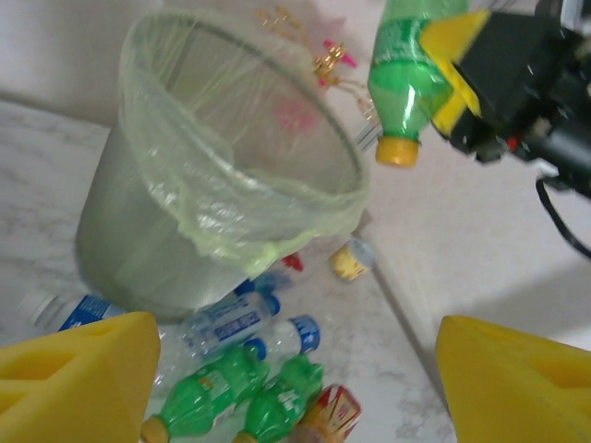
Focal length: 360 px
Rejecting the object shown higher in the frame, which of the bottle at (206, 397) or the yellow cap at (399, 151) would be chosen?
the bottle

If the image's left-right axis were kept as is, which side of the bottle at (206, 397) would the yellow cap at (399, 151) be on: left or right?
right

Moving sideways, through which edge could the bottle at (206, 397) leave the frame only after the longer trip: left or right?
right

If the camera had to dodge the yellow cap at (399, 151), which way should it dodge, right or left?
left

Treating the picture as a map oriented with south at the top, which is further south: the bottle at (206, 397) or the yellow cap at (399, 151)?
the yellow cap

Would the yellow cap at (399, 151) lead if the yellow cap at (399, 151) and the bottle at (206, 397) got reeled in toward the camera together?
yes

